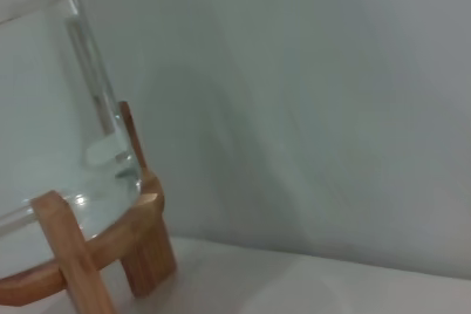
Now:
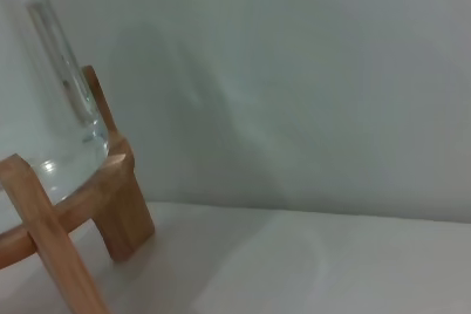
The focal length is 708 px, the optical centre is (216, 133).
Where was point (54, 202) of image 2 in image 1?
[87, 239]
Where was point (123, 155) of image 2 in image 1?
[155, 194]
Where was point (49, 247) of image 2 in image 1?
[80, 285]
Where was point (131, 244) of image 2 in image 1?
[153, 280]
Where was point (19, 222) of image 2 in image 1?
[51, 257]
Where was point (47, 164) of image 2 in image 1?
[79, 198]
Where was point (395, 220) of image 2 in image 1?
[421, 275]
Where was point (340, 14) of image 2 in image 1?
[377, 67]
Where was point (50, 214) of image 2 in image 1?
[84, 253]
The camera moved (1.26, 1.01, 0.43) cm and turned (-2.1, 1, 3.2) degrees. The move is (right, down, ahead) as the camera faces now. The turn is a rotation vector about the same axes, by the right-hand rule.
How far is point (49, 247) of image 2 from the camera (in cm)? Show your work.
Same point in image 1: (80, 285)
Lens distortion: small
Without the rotation = (80, 285) rotated by (2.1, -1, -3.2) degrees = (76, 266)
Parallax in x = 76 − 49 = 27 px
Pixels from centre = 76 − 216 = -140 px
Depth = (focal length × move right − pixels from centre × move ahead) / parallax = (708 × 1.26 − (-140) × 0.43) / 27 = (892.08 − (-60.2)) / 27 = 952.28 / 27 = 35.3 cm
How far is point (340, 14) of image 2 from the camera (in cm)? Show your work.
Same point in image 1: (377, 67)
Lens distortion: small
Without the rotation = (377, 67) rotated by (2.1, -1, -3.2) degrees = (360, 32)
Parallax in x = 360 − 340 = 20 px
Pixels from centre = 360 − 216 = 144 px
Depth = (focal length × move right − pixels from centre × move ahead) / parallax = (708 × 1.26 − 144 × 0.43) / 20 = (892.08 − 61.92) / 20 = 830.16 / 20 = 41.5 cm
